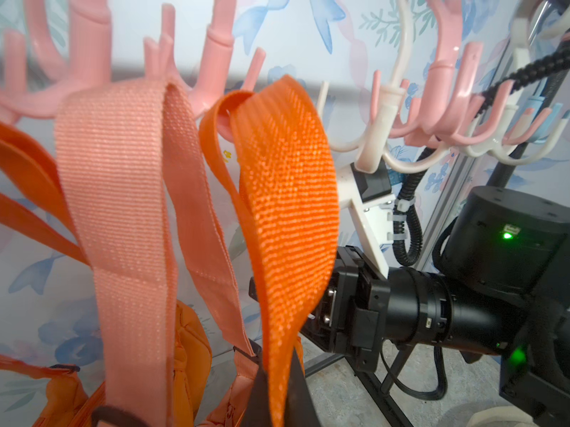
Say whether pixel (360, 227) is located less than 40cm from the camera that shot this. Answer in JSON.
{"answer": true}
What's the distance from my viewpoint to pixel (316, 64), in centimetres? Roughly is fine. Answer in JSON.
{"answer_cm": 35}
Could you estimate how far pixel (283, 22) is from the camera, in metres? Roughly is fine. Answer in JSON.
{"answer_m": 0.31}
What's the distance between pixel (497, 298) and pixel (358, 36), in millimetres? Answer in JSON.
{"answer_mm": 359}
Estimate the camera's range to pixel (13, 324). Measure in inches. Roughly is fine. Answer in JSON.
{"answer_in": 12}
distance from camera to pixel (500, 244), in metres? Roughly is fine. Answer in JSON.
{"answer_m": 0.16}
